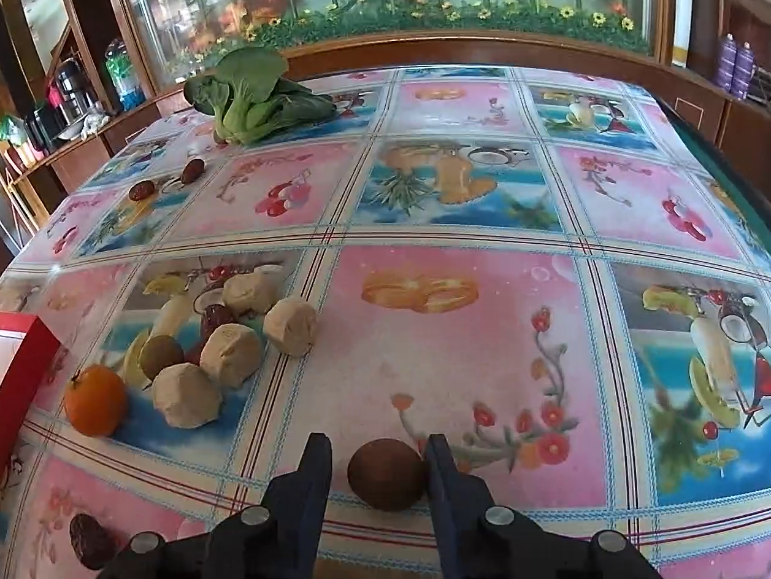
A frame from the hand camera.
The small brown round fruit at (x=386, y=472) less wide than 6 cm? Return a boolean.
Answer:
True
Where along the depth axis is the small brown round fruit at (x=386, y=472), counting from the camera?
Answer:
Maybe 11.1 cm.
